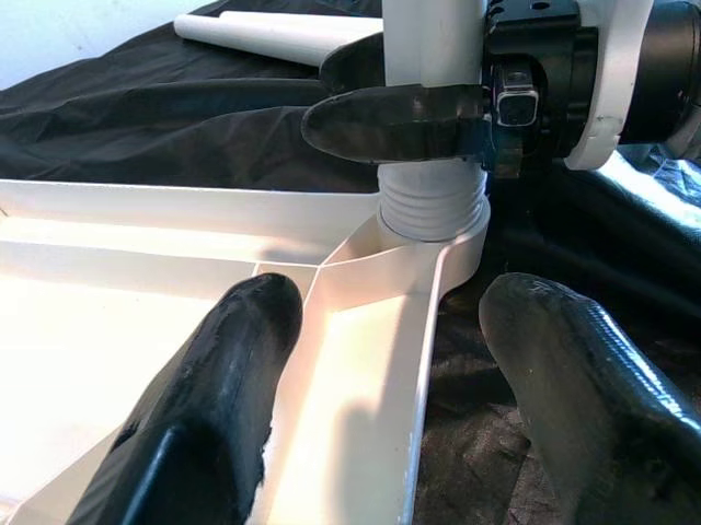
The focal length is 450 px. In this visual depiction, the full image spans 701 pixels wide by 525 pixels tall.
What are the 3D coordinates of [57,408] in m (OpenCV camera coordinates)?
(-0.139, 0.068, 0.203)

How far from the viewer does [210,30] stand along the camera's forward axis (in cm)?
55.0

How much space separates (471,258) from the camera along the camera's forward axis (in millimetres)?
218

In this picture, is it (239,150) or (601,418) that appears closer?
(601,418)

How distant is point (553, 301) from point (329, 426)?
0.398 ft

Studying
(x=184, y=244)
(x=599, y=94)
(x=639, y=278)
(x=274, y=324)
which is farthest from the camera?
(x=184, y=244)

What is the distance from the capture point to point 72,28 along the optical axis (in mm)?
573

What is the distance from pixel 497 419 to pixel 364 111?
125 millimetres

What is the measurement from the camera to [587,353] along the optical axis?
0.07 meters

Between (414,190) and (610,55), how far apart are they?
88 millimetres

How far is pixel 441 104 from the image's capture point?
0.15 metres

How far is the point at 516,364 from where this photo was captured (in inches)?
3.45

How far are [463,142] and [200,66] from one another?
46.4 centimetres

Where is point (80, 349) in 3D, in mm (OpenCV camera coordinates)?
(-142, 45, 225)

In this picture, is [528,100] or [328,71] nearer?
[528,100]

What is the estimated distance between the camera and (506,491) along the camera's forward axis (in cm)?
15.1

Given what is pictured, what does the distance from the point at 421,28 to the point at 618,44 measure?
62 millimetres

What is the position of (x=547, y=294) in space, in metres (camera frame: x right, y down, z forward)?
(0.035, 0.006, 0.082)

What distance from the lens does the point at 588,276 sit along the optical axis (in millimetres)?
211

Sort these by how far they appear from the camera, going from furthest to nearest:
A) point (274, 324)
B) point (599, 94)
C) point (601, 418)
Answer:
point (599, 94) > point (274, 324) > point (601, 418)

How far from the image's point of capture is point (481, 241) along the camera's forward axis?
0.22 m

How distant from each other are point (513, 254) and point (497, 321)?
146 millimetres
